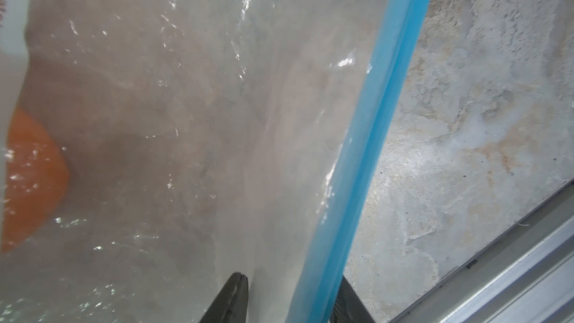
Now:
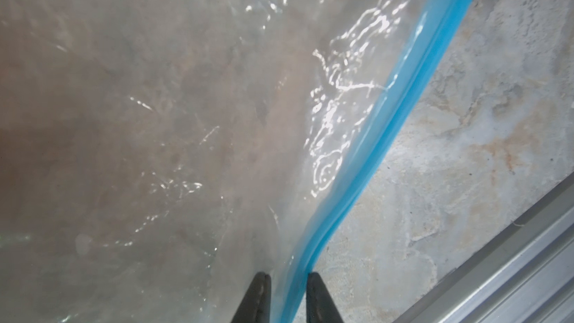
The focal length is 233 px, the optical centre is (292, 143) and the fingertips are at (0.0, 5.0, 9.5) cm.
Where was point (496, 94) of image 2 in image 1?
[484, 100]
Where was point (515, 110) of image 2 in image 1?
[507, 114]
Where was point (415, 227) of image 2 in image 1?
[412, 227]
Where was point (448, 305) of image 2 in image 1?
[453, 302]
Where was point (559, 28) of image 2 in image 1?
[547, 34]
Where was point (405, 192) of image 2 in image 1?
[399, 194]
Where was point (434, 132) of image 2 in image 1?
[423, 139]
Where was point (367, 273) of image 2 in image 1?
[368, 268]
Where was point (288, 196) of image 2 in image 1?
[293, 202]
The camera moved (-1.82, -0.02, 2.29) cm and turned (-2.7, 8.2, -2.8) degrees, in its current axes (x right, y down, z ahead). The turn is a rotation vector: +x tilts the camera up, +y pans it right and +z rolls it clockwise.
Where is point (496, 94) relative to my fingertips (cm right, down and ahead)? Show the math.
Same point in image 1: (484, 100)
Lens distortion: small
With the camera's turn undone = (484, 100) rotated by (2.7, -8.2, 2.8) degrees = (437, 101)
Shift in x = 437 - 496 = -59 px
Pixels from centre = 437 - 292 = 145 px
Depth = (focal length * move right - pixels from centre * move ahead) / shift = (233 * (-1.82) - 145 * 2.29) / (-59) = (-424.06 - 332.05) / (-59) = -756.11 / (-59) = 12.8 cm
Right of the camera ≈ 11.3 cm
Down from the camera ≈ -2.5 cm
From the fingertips = (right, down, depth) - fingertips = (11.3, -2.5, 12.8) - (0.0, 5.0, 9.5) = (11.3, -7.5, 3.3) cm
Would the fingertips close on that exact spot? no
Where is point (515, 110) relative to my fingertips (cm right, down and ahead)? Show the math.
Same point in image 1: (507, 114)
Lens distortion: small
With the camera's turn undone = (507, 114) rotated by (2.7, -8.2, 2.8) degrees = (454, 115)
Shift in x = 454 - 515 = -61 px
Pixels from centre = 454 - 292 = 162 px
Depth = (focal length * move right - pixels from centre * move ahead) / shift = (233 * (-1.82) - 162 * 2.29) / (-61) = (-424.06 - 370.98) / (-61) = -795.04 / (-61) = 13.0 cm
Right of the camera ≈ 12.5 cm
Down from the camera ≈ -1.7 cm
From the fingertips = (right, down, depth) - fingertips = (12.5, -1.7, 13.0) - (0.0, 5.0, 9.5) = (12.5, -6.7, 3.5) cm
Would the fingertips close on that exact spot? no
